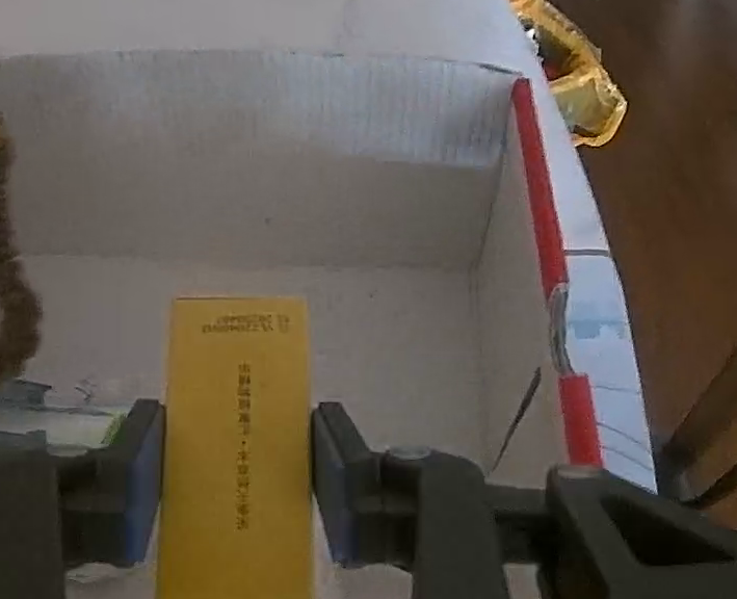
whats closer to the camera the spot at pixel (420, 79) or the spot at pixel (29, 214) The spot at pixel (420, 79).
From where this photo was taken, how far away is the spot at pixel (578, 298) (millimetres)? 339 millimetres.
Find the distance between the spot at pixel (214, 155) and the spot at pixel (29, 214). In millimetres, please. 93 millimetres.
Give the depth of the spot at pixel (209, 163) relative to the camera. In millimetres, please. 296 millimetres.
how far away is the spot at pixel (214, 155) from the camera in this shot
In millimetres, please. 293 millimetres.
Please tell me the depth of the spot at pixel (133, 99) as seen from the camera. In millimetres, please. 270 millimetres.
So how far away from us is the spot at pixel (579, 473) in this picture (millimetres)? 97 millimetres.
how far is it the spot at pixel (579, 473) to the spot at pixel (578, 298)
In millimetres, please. 252 millimetres.
